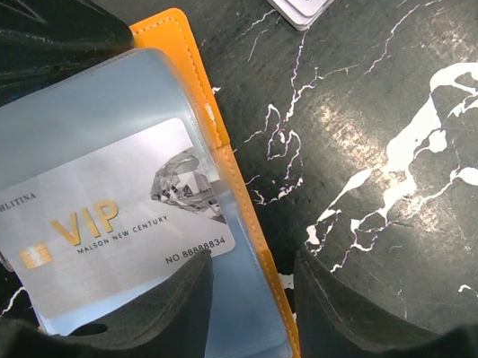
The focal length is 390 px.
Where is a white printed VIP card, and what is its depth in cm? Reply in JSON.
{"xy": [98, 226], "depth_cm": 14.8}
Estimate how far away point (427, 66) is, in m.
0.146
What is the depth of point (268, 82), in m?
0.152
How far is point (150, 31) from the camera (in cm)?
14.8
